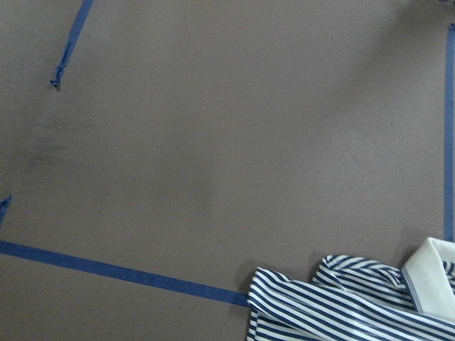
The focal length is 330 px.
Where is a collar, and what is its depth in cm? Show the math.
Position in the image: (425, 278)
Opposite edges: (428, 238), (428, 314)
Span in pixels = 314 − 238 = 76 px
Real span ≈ 6.6 cm
Distance from the camera = focal length × real span ÷ span in pixels = 330 × 6.6 ÷ 76 = 28.7 cm
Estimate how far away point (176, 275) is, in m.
0.279
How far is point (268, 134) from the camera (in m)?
0.323
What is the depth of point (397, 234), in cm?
30.8
